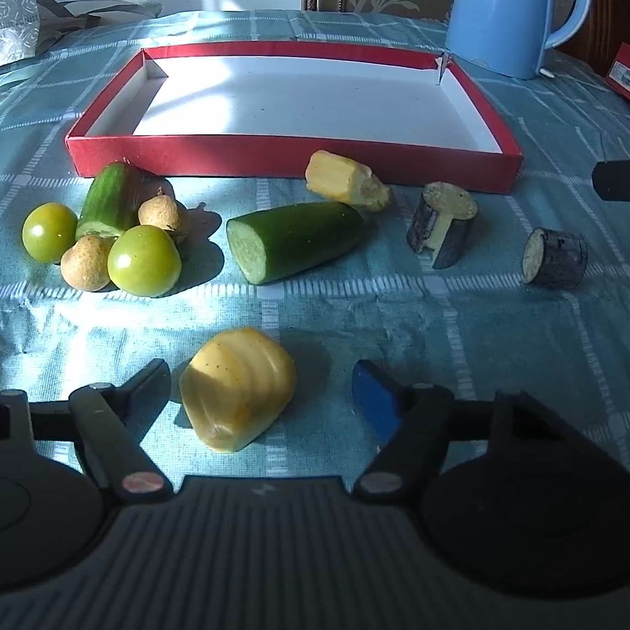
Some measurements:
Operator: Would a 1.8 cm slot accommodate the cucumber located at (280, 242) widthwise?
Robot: No.
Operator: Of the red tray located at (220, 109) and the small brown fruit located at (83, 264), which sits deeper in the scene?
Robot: In terms of distance to the camera, between the red tray located at (220, 109) and the small brown fruit located at (83, 264) the larger belongs to the red tray.
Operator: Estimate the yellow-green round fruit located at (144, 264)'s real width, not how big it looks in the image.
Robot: The physical width of the yellow-green round fruit located at (144, 264) comes out to 3.4 cm.
